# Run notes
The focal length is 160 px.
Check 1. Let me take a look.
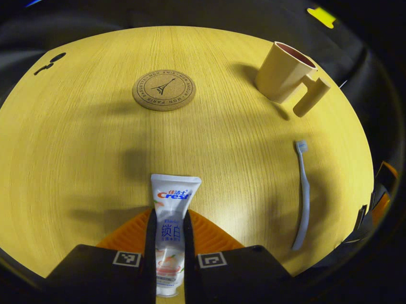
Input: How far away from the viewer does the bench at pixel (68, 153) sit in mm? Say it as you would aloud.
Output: One hundred twenty-seven millimetres
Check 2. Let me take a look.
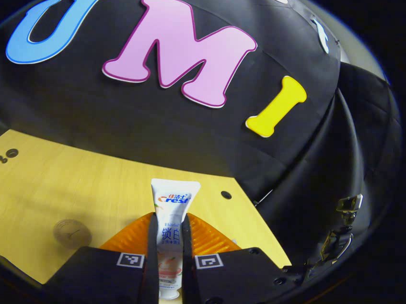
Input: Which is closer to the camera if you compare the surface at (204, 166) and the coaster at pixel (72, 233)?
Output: The coaster at pixel (72, 233)
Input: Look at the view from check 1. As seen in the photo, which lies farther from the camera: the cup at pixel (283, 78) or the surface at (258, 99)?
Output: The surface at (258, 99)
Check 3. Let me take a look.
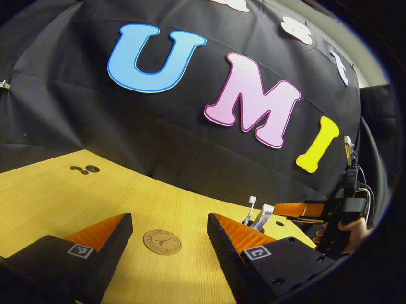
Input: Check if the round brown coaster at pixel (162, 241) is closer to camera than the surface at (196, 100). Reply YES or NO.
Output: YES
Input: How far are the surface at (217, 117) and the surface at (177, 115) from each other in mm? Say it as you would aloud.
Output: One hundred thirty-two millimetres
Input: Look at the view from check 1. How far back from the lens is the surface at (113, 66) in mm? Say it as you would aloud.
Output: One hundred ninety-two millimetres
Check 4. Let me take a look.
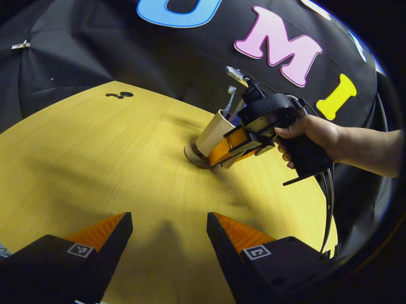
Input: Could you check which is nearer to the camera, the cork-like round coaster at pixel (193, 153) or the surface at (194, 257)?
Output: The surface at (194, 257)
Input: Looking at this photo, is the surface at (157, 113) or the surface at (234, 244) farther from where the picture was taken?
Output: The surface at (157, 113)
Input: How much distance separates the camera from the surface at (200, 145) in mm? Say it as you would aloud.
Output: Three hundred twenty-four millimetres
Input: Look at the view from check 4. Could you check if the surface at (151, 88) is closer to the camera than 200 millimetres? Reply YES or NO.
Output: NO
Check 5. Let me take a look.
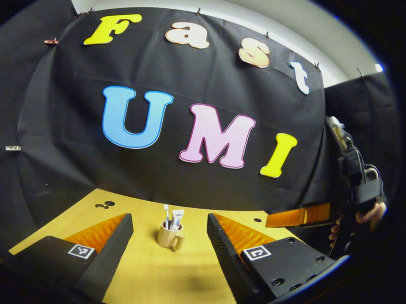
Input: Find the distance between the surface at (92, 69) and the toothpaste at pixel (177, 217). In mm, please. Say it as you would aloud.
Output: Eight hundred forty-two millimetres
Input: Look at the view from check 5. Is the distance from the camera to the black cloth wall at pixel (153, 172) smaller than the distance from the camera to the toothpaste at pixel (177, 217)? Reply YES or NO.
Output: NO
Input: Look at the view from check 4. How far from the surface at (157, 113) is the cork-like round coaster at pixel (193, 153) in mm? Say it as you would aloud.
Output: Two hundred ten millimetres
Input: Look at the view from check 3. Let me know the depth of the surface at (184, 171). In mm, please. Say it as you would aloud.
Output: Five hundred seventy-six millimetres
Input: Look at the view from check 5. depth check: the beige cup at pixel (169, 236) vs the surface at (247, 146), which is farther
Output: The surface at (247, 146)
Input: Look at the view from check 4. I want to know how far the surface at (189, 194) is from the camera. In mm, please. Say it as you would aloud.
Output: Two hundred forty-five millimetres
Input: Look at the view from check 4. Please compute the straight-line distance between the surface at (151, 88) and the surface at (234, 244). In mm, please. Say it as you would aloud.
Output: Six hundred forty-two millimetres
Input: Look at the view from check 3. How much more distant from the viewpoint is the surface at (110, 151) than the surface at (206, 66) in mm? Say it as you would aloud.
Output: Seventy-one millimetres
